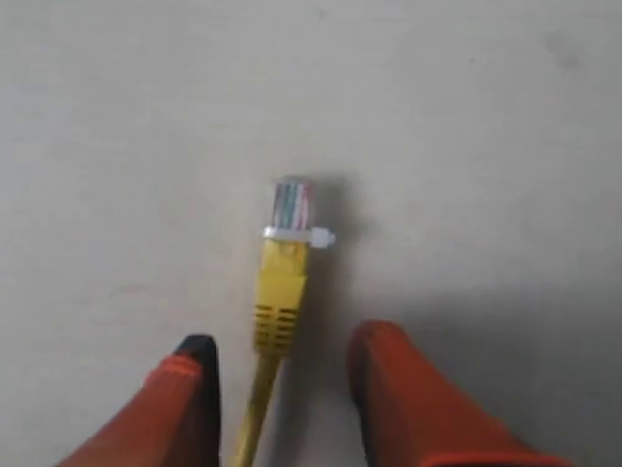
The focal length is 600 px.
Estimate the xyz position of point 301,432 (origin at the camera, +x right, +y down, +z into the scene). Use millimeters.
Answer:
(-2, 47, 144)

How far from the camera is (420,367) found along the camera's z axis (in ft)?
0.325

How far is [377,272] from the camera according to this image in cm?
14.4

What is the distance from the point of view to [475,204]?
14.5cm

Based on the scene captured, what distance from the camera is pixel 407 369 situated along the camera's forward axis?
9.8cm

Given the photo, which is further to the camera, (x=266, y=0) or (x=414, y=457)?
(x=266, y=0)

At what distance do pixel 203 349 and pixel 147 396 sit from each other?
0.017 metres

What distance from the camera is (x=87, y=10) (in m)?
0.137

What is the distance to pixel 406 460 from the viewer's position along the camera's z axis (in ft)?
0.286

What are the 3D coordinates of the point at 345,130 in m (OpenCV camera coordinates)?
(0.008, -0.024, 0.142)

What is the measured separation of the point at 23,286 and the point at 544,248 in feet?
0.400

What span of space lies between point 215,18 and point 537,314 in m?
0.103

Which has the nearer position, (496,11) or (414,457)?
(414,457)

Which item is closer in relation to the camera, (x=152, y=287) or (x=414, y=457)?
(x=414, y=457)

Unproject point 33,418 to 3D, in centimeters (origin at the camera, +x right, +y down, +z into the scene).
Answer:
(-6.4, 4.3, 13.9)

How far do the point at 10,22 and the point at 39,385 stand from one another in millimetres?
84

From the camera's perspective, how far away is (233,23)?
140 millimetres

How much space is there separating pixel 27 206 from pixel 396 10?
97mm

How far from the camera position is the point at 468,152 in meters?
0.144

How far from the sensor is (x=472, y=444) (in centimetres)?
7.8
